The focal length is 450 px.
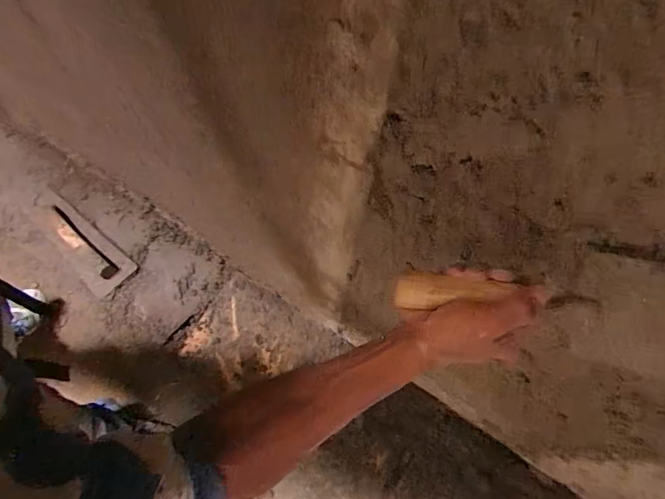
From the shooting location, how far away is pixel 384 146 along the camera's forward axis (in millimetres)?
472

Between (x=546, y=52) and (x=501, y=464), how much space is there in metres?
1.146

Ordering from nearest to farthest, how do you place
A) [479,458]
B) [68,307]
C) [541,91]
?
[541,91]
[479,458]
[68,307]

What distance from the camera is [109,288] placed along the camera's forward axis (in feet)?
4.340

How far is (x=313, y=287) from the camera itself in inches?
40.51

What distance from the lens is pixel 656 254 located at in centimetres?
36.5

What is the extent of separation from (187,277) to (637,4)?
126.2cm

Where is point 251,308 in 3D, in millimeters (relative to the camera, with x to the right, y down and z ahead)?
(-238, 174, 1312)

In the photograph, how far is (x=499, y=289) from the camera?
37.5cm

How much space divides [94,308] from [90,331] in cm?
6.5

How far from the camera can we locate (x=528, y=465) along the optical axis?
3.671ft

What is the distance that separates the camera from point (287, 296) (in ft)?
4.280

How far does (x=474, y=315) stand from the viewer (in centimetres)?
37.3

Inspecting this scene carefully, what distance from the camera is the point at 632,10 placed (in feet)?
0.852

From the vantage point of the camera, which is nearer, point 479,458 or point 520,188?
point 520,188

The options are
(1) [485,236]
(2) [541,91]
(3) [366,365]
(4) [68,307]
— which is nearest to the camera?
(2) [541,91]

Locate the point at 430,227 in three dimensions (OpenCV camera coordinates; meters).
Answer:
(0.120, -0.027, 0.545)

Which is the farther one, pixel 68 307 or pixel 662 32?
pixel 68 307

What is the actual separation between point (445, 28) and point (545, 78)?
79 millimetres

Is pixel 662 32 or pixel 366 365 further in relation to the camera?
pixel 366 365

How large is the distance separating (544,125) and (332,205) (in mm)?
351

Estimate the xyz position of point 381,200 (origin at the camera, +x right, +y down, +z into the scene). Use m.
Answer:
(0.062, -0.062, 0.565)

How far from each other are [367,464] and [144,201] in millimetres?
1012
